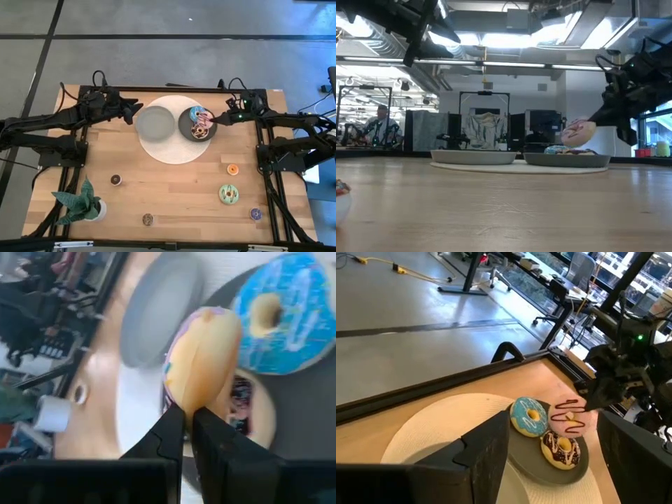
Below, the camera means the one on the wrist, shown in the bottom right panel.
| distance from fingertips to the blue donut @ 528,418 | 0.332 m |
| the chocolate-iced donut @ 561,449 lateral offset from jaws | right: 0.051 m |
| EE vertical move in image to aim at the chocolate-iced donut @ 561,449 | down |
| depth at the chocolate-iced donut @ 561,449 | 0.425 m |
